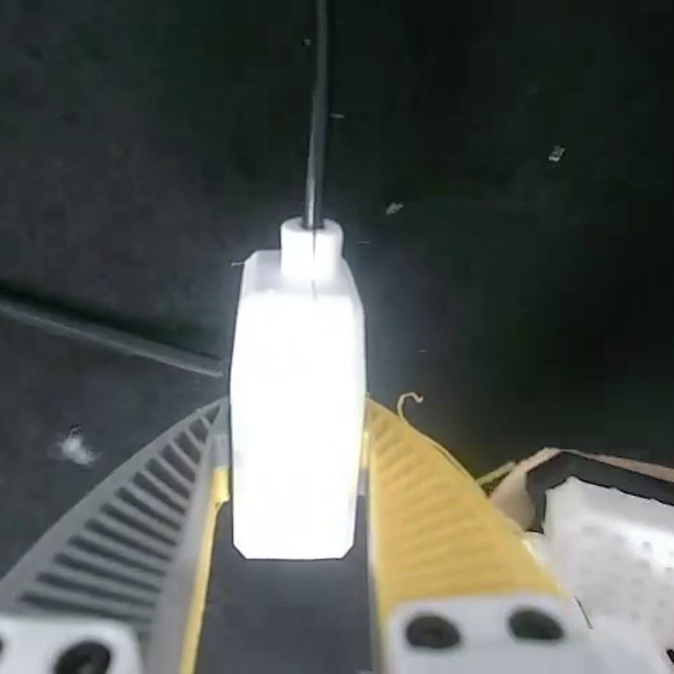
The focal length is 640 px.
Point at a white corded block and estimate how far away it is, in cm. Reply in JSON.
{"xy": [299, 358], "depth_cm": 11.1}
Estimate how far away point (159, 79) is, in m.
0.139
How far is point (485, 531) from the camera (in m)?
0.092
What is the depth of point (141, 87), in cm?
13.9
